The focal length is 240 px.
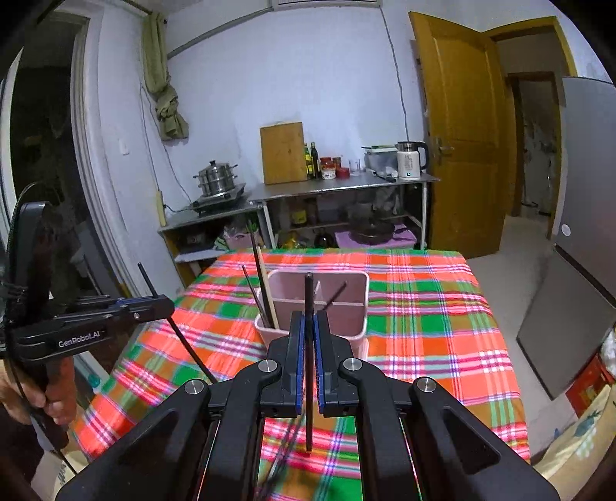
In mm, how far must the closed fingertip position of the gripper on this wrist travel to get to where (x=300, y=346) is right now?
36

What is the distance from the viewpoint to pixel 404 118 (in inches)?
58.46

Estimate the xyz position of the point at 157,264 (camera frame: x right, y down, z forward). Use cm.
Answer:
(-98.6, 3.8, 135.4)

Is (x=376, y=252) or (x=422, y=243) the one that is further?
(x=422, y=243)

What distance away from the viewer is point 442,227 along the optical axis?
1.53 m

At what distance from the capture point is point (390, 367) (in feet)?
1.07

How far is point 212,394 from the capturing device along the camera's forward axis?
0.219 ft

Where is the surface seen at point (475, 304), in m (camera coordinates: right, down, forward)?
(0.340, 0.093, 0.382)

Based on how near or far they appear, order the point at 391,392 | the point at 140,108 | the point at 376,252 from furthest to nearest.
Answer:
the point at 140,108 → the point at 376,252 → the point at 391,392

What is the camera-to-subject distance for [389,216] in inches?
64.51

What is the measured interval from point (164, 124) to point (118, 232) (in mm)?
911

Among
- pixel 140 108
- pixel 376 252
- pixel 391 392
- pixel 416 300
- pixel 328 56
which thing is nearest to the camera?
pixel 391 392

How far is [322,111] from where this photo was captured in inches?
58.54

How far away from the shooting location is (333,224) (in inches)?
67.34

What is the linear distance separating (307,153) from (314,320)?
1.69m

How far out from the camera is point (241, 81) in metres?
1.35

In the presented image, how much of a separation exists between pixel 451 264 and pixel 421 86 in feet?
5.51

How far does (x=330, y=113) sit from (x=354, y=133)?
0.754ft

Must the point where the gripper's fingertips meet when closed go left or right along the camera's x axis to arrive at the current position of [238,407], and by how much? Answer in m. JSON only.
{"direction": "left", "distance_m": 0.021}

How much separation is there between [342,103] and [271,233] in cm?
109.2

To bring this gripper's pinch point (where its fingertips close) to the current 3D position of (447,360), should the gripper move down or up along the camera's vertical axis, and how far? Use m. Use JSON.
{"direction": "down", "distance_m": 0.126}

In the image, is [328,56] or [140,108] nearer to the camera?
[140,108]

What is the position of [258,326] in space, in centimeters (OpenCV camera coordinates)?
(-6.5, 9.3, 31.0)

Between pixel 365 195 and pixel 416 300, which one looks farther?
pixel 365 195

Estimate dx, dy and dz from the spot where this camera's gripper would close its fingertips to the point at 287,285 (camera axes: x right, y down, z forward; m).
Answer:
(-0.031, 0.005, 0.240)

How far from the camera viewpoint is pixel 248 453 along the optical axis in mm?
44

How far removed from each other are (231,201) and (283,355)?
1421mm
